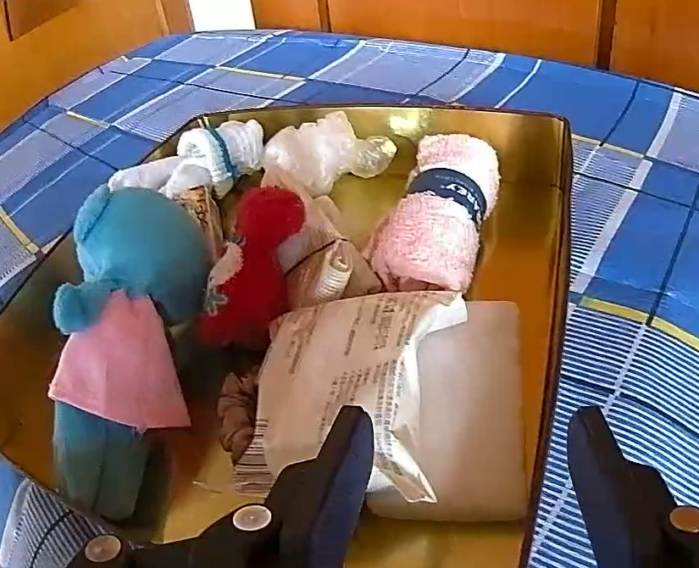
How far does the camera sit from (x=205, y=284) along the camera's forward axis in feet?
0.800

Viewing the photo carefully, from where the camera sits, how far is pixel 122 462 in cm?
19.9

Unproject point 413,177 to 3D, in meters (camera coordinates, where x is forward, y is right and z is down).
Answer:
(0.279, 0.034, -0.058)

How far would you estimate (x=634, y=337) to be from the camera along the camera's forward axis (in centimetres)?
21.1

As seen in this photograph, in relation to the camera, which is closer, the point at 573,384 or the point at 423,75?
the point at 573,384

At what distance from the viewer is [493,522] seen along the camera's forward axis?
167mm

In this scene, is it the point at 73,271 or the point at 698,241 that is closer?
the point at 698,241

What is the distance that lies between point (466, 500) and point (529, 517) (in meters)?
0.042

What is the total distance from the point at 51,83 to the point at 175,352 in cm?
168.7

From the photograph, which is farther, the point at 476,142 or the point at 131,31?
the point at 131,31

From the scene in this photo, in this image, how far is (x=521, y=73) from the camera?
0.426m

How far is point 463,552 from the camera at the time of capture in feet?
0.535

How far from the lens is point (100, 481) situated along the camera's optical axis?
0.188 metres

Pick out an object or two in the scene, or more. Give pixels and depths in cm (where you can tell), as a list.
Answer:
- red plush [257, 255]: 23.2 cm
- gold tray [549, 281]
- pink dress [122, 364]: 20.4 cm
- printed white packet [380, 365]: 17.6 cm
- clear plastic bag [329, 149]
- rolled pink towel [443, 213]: 24.2 cm

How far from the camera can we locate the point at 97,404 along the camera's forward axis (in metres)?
0.193

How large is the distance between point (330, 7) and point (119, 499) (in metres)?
0.628

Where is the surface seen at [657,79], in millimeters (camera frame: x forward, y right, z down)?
(397, 278, -195)

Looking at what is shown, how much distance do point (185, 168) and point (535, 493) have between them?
287 mm
